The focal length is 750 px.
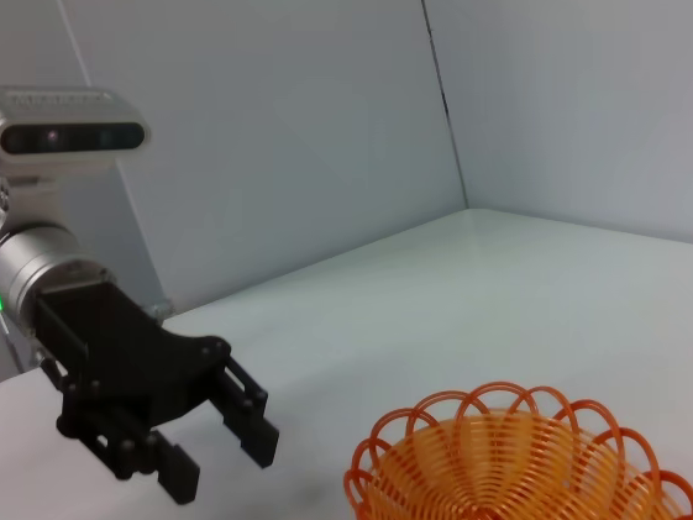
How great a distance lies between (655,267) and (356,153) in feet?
1.32

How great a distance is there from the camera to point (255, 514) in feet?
1.36

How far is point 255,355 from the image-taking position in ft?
2.13

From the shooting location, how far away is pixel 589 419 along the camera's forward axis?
0.41 m

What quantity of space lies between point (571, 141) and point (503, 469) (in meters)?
0.45

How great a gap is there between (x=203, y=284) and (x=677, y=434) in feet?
1.91

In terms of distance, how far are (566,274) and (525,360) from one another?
0.510 ft

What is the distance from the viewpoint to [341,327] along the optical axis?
657 millimetres

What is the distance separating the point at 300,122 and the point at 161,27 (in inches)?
7.11

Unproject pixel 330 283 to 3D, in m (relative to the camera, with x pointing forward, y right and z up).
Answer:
(0.797, -0.017, -0.025)

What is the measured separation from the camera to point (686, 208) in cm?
63.0

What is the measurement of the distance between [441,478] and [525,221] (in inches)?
19.75

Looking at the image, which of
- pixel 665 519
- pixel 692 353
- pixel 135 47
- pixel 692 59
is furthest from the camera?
pixel 135 47

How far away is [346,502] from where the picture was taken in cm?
40.1

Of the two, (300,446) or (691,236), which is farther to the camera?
(691,236)

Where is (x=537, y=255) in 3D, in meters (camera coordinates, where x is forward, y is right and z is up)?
(0.704, 0.181, 0.005)

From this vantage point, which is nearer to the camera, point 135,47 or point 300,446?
point 300,446

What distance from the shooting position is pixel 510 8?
0.75 m

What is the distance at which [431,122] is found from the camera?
0.93 metres

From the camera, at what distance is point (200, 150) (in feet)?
2.71

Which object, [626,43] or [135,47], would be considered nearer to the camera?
[626,43]

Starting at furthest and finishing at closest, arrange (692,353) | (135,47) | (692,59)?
(135,47)
(692,59)
(692,353)

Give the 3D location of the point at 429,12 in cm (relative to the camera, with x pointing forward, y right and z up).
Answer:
(89.6, 9.9, 29.7)
